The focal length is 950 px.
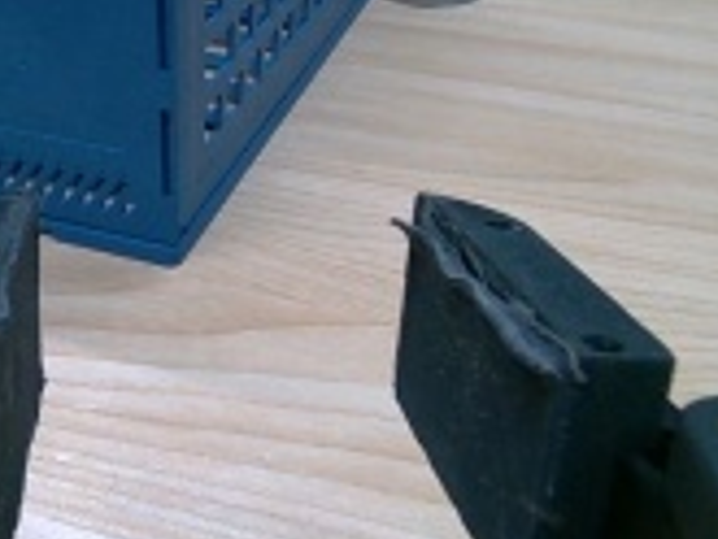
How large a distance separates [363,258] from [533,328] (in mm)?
184

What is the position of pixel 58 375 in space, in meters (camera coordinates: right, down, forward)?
(-0.071, 0.025, 0.216)

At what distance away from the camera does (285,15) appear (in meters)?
0.303

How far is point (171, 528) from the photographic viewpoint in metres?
0.185

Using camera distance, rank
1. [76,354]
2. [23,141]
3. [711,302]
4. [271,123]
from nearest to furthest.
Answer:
[76,354] < [23,141] < [711,302] < [271,123]

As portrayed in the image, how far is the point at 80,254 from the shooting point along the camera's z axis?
0.256m

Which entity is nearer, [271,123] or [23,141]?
[23,141]

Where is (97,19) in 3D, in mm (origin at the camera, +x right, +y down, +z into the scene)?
(-63, -60, 219)

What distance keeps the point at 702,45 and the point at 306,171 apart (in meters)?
0.189

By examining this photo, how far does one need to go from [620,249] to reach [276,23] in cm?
12.1

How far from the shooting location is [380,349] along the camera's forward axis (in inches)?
9.30

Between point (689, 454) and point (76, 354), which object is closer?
point (689, 454)

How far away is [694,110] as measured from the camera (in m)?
0.356

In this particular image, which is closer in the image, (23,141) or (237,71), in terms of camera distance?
(23,141)

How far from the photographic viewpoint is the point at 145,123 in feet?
0.765

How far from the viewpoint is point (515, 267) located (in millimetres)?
91

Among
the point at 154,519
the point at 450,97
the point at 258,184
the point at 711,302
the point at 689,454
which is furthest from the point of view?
the point at 450,97

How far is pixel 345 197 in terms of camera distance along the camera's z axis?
0.292 m

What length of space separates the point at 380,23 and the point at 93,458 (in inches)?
10.28

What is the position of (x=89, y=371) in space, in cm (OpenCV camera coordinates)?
(-6.4, 2.4, 21.8)

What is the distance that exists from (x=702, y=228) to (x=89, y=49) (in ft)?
0.590

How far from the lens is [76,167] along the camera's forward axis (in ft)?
0.807

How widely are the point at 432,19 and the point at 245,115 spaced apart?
0.153 m
